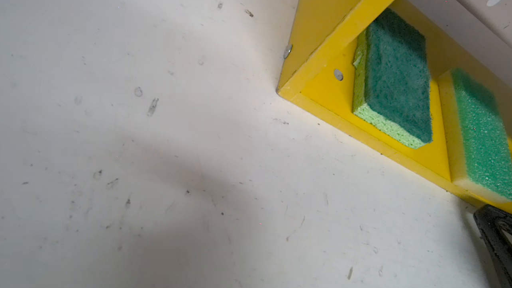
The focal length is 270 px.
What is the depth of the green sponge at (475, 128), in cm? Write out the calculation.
Physical size ≈ 12.1 cm
Edges: (466, 73), (487, 200)
Size in pixels = √((487 - 466)² + (200 - 73)²) = 129 px
Depth = focal length · physical size / size in pixels = 270 · 12.1 / 129 = 25.3 cm
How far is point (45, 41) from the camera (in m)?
0.137
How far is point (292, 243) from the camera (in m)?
0.166
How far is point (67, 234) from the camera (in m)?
0.118
